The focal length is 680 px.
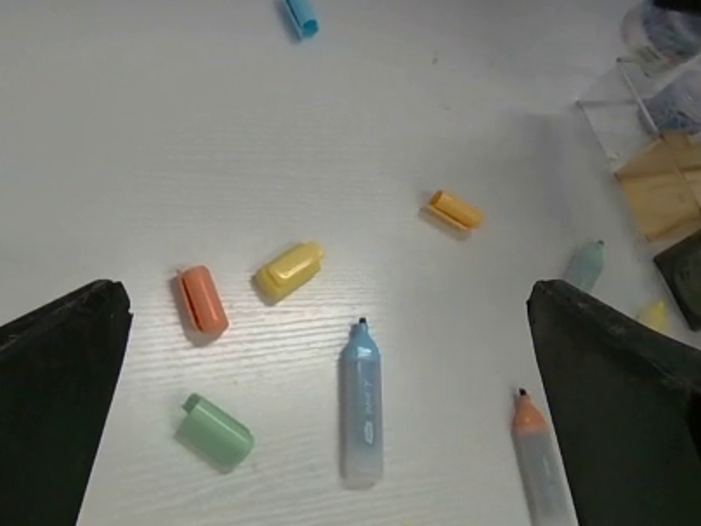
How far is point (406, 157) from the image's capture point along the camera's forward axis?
533 mm

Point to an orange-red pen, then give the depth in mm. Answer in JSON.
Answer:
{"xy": [540, 466], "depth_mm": 463}

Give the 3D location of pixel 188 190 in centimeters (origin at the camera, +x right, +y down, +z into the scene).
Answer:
(-10.7, -4.8, 44.5)

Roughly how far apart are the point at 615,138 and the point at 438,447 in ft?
1.144

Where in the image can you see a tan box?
(696, 177)

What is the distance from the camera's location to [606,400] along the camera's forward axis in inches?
4.27

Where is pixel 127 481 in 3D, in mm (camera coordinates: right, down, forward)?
(-118, 115, 365)

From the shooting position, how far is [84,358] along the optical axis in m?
0.129

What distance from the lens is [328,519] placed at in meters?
0.399

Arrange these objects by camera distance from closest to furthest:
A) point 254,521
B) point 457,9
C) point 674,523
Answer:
point 674,523 → point 254,521 → point 457,9

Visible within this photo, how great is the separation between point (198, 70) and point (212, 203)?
4.30 inches

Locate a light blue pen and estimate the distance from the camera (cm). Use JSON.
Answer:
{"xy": [361, 403], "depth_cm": 42.6}

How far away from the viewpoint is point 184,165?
0.451m

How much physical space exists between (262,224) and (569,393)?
1.144ft

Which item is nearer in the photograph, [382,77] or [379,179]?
[379,179]

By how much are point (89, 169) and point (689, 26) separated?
0.427 m

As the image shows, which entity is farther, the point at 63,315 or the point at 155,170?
the point at 155,170

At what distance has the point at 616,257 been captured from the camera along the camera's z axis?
0.583 meters

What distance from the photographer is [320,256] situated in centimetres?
45.0

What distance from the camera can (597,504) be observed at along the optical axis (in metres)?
0.115
